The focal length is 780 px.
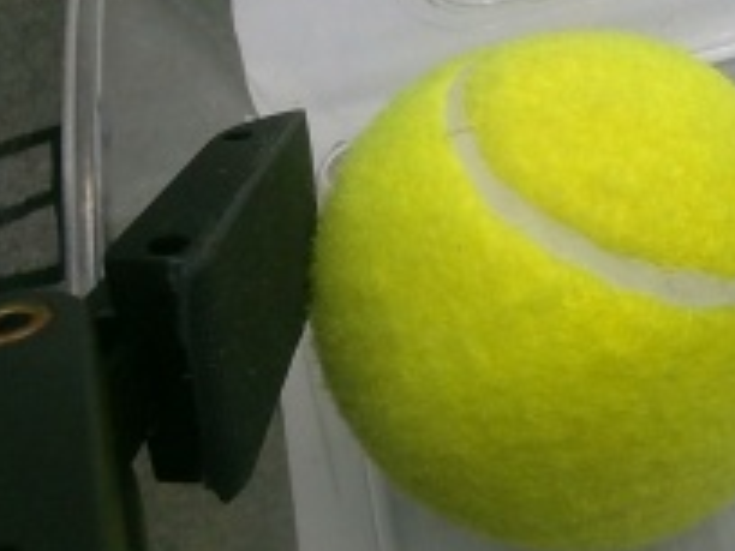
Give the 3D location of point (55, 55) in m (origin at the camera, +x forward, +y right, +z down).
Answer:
(1.081, -0.391, -0.284)

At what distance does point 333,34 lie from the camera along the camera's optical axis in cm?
17.0

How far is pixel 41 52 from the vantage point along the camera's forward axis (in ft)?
3.574

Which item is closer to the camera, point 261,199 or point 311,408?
point 261,199

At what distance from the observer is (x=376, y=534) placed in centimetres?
13.9

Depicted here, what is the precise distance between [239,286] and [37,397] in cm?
2.0

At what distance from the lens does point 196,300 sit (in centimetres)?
7.5

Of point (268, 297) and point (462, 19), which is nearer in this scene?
point (268, 297)

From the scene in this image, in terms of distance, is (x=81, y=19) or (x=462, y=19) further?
(x=462, y=19)

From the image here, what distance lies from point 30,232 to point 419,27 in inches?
36.32

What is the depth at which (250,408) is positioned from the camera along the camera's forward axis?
85 millimetres

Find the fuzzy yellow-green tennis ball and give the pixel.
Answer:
(574, 289)

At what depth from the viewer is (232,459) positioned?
0.082 metres

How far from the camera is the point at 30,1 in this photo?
44.16 inches

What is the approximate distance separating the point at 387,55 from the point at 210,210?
0.095 metres

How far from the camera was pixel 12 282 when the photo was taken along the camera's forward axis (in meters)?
0.989

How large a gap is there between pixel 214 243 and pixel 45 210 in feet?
3.264

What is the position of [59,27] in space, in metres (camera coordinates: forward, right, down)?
(1.097, -0.394, -0.327)
